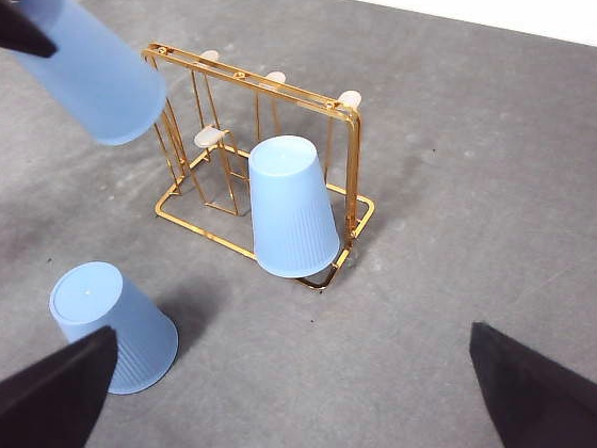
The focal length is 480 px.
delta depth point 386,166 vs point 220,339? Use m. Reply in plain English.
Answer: Looks like 0.121 m.
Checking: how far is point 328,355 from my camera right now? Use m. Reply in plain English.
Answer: I'd estimate 0.433 m.
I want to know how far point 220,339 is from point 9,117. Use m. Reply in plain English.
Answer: Best guess: 0.489 m.
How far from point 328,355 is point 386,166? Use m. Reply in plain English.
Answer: ~0.245 m
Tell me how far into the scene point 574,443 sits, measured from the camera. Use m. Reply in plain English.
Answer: Roughly 0.084 m.
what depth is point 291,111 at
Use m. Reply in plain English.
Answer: The camera is 0.651 m from point 291,111.
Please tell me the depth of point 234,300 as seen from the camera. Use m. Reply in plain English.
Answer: I'd estimate 0.476 m.
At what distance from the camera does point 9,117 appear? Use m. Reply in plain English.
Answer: I'd estimate 0.687 m.
